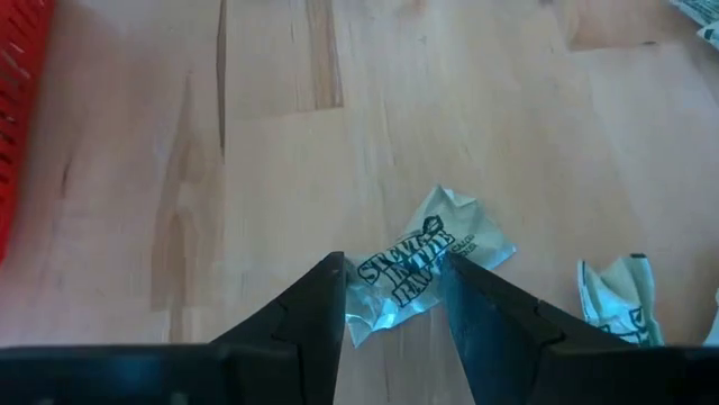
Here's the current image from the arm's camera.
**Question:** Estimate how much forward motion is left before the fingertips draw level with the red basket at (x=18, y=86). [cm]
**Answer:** 3.6 cm

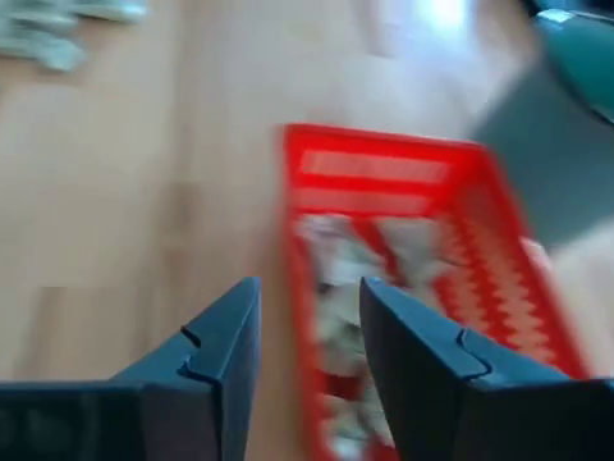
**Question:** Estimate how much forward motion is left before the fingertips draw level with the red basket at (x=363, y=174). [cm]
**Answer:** 11.5 cm

